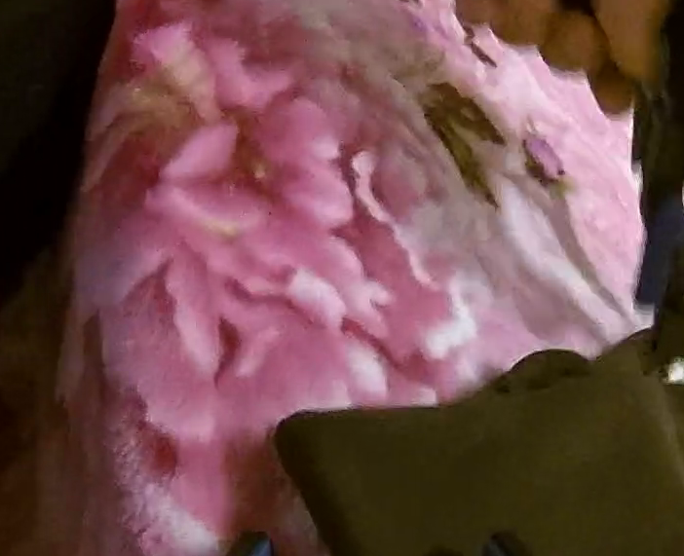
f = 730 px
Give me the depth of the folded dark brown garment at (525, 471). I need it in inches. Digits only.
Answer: 7.7
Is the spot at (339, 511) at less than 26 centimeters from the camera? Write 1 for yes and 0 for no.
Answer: 1
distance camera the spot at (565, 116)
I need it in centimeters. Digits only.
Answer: 42.4
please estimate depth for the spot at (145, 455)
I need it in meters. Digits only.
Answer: 0.162
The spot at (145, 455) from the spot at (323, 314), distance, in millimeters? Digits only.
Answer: 73
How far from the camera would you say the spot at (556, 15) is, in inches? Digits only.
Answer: 8.4
